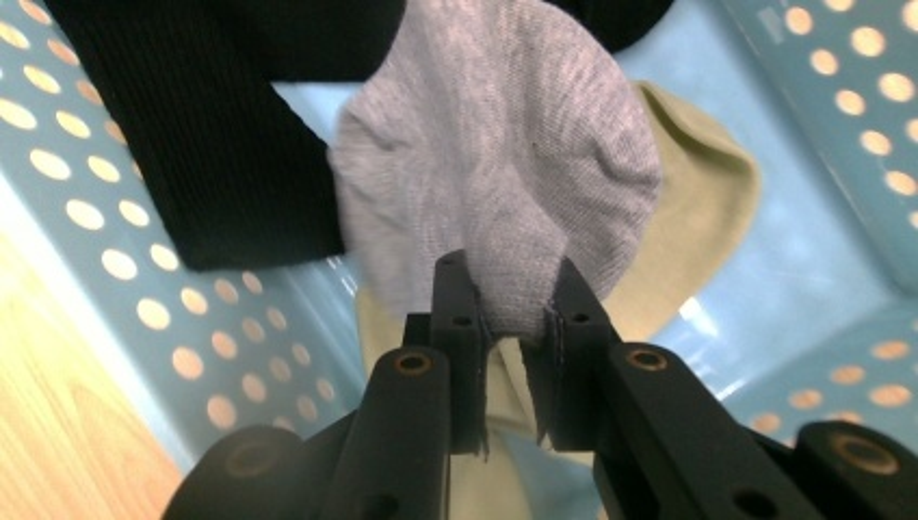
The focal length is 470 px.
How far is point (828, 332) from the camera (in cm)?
17.1
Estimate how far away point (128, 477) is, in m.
0.200
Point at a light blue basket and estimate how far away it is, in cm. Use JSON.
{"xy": [228, 345], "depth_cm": 13.5}
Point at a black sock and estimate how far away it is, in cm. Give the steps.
Position in the image: (228, 152)
Edges: (135, 157), (269, 86)
Apparent size = sqrt((269 - 135)**2 + (157 - 86)**2) = 152 px
True size ~ 5.0 cm
Distance from the camera = focal length * true size / apparent size = 470 * 5.0 / 152 = 15.5 cm
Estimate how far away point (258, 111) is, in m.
0.166
